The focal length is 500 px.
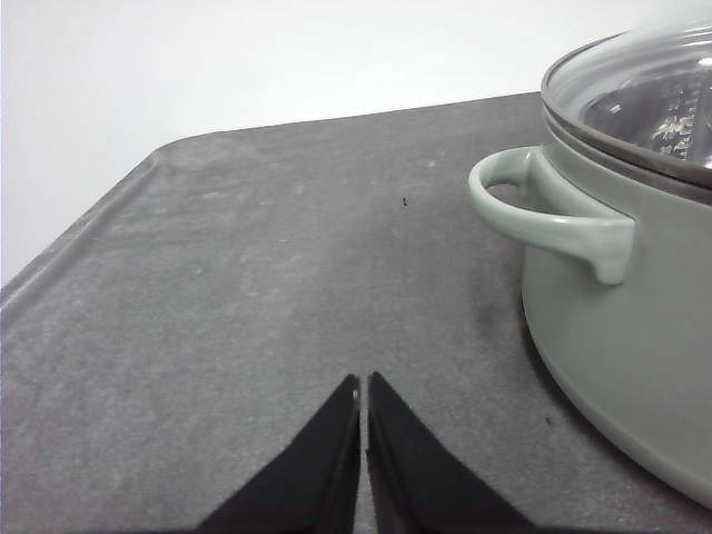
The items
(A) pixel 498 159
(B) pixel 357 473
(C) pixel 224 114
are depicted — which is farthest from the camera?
(C) pixel 224 114

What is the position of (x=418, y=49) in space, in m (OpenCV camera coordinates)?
(0.065, -0.289, 0.676)

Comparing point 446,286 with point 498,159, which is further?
point 446,286

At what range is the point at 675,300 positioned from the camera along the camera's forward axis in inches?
6.25

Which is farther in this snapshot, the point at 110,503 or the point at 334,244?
the point at 334,244

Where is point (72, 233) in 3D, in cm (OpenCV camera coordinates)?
(-30.8, -3.4, 52.7)

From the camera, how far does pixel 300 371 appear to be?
30.9cm

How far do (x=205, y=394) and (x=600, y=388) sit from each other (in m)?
0.217

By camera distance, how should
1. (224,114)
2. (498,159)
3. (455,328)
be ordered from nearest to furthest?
(498,159) < (455,328) < (224,114)

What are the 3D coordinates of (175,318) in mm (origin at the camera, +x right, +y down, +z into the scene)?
(-144, 39, 373)

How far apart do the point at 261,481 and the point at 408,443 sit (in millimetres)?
27

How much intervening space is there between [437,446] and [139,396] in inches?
10.68

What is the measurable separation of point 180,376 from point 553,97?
10.42 inches

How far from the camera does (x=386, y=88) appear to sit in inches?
27.84

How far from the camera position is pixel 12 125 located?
0.746m

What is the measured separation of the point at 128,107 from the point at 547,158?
700mm

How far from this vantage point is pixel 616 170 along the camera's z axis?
0.164m

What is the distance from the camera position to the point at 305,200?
515 mm

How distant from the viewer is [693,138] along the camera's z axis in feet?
0.985

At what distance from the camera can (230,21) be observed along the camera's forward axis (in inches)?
26.33

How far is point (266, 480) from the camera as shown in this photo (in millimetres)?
80

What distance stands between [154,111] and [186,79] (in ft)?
0.237

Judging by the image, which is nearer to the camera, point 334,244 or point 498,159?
point 498,159
